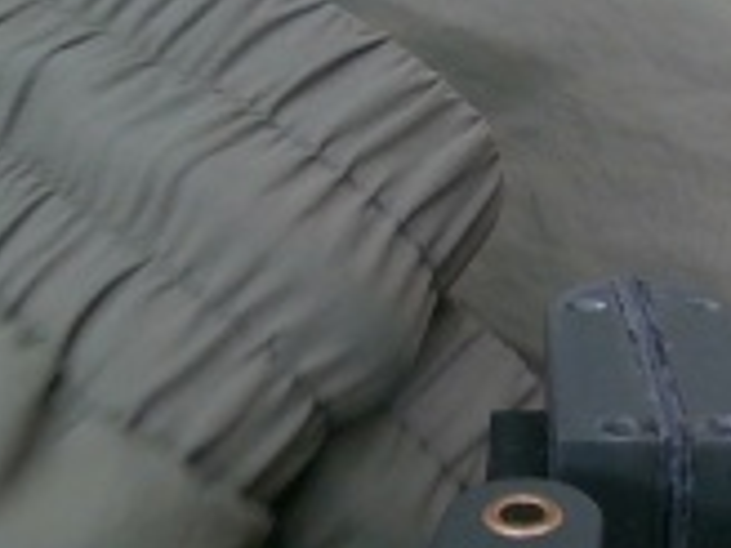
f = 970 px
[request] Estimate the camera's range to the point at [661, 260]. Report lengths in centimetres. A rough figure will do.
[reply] ~15 centimetres
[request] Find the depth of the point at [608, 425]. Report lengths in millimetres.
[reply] ~80 millimetres
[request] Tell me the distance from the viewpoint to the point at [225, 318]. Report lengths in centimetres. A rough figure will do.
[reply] ~12 centimetres
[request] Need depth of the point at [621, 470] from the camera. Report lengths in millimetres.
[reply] ~78 millimetres
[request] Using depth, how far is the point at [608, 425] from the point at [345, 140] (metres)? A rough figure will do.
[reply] ~0.05 metres
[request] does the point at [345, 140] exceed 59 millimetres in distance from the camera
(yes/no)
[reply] yes
